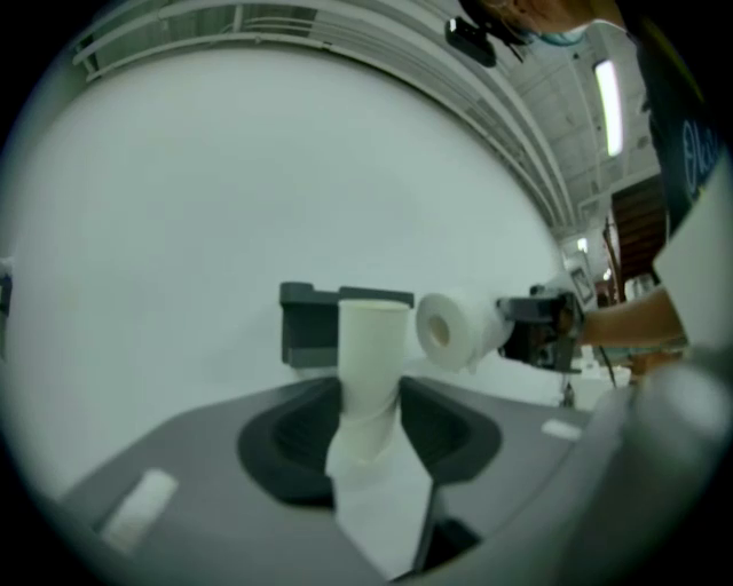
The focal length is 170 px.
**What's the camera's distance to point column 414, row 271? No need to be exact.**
360 mm

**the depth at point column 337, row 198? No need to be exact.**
317 mm

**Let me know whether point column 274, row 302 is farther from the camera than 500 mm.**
nope

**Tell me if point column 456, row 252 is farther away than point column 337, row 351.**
yep

